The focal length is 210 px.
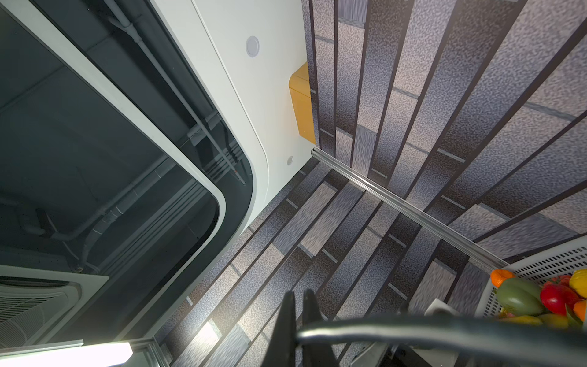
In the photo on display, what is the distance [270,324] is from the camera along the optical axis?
0.751m

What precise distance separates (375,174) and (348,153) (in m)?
0.142

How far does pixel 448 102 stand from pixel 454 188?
284 mm

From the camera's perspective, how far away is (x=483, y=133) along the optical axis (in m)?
0.477

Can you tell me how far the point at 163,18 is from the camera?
3.828 feet

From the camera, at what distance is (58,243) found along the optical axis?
1.534m

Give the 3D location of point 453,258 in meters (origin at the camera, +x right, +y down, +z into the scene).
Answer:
(0.581, 0.255, 0.760)

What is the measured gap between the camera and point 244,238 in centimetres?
91.7

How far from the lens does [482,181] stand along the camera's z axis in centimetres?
56.0

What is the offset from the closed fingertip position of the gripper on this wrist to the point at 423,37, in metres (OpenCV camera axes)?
(0.267, -0.340, 0.336)

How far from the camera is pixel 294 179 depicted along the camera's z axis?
1.022 meters

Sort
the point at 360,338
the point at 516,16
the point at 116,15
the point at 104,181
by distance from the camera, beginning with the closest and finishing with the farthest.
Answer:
the point at 360,338, the point at 516,16, the point at 116,15, the point at 104,181

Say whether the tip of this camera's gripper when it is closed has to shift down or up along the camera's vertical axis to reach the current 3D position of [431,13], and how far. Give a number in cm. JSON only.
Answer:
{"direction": "up", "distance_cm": 36.0}

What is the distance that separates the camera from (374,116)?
66.7 centimetres

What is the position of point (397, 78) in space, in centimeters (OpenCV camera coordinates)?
(26.0, -25.6, 52.9)

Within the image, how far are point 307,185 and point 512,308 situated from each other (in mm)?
757

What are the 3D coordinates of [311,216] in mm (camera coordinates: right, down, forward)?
(68, 133, 915)

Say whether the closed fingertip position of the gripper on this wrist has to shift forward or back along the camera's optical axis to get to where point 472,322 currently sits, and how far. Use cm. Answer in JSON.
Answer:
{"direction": "back", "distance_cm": 5.3}

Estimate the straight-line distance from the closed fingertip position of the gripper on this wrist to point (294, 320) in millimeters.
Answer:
21

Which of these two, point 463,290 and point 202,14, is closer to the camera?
point 463,290

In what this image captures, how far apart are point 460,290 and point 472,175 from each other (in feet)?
1.314

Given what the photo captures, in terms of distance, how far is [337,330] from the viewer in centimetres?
6.6

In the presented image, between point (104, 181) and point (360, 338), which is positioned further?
point (104, 181)

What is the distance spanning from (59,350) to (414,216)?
116.5 centimetres

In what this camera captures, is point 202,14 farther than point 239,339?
Yes

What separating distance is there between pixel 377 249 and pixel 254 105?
163.3 centimetres

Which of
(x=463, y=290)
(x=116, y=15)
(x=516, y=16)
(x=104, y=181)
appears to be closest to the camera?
(x=516, y=16)
